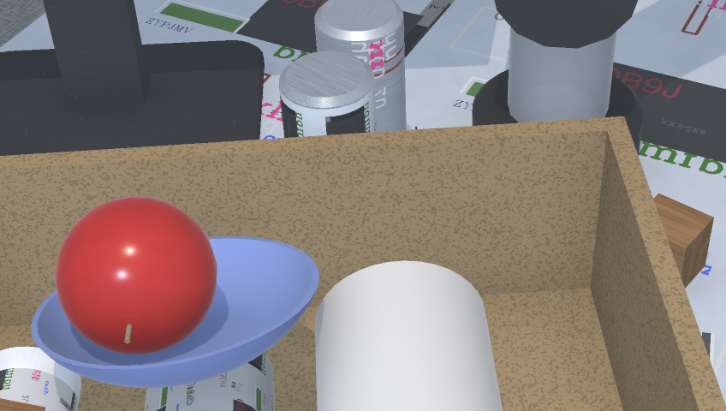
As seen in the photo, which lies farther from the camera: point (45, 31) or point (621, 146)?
Point (45, 31) is farther.
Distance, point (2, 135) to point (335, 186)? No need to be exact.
roughly 306 mm
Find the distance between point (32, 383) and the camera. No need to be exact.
Close to 627 mm.
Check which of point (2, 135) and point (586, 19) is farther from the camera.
It's point (2, 135).
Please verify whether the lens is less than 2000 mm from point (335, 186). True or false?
true
